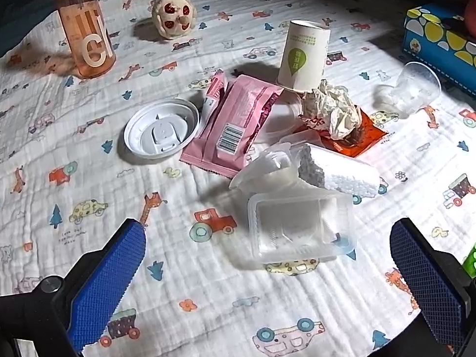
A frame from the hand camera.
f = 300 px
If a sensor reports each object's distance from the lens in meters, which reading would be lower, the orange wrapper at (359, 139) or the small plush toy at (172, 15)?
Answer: the orange wrapper
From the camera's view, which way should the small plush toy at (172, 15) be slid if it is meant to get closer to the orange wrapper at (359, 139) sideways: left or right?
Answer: right
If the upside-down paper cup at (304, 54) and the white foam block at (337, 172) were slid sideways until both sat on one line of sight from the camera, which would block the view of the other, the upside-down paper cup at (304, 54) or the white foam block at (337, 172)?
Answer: the white foam block
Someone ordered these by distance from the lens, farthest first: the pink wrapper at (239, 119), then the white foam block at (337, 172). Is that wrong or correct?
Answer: correct
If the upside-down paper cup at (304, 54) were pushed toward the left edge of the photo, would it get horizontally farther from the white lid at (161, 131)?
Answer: no
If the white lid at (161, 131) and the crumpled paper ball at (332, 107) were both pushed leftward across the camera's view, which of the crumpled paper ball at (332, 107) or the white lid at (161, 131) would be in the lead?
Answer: the white lid
